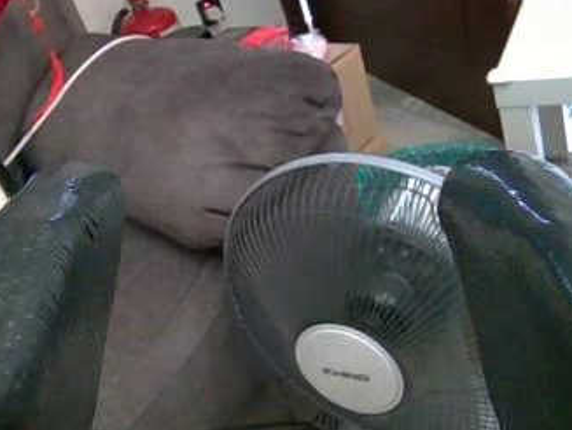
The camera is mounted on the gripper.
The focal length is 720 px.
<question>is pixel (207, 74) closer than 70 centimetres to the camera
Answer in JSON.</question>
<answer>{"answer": false}</answer>
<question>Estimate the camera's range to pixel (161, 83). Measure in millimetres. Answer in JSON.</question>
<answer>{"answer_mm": 908}</answer>
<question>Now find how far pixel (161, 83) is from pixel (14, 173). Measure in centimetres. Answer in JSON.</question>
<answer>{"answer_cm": 33.3}</answer>
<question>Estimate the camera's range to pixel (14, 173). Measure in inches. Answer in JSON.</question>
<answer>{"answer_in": 42.5}</answer>
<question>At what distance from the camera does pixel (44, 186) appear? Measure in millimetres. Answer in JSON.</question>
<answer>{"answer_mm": 86}</answer>
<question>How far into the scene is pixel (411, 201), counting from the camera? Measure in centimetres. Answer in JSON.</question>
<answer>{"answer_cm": 62.6}</answer>
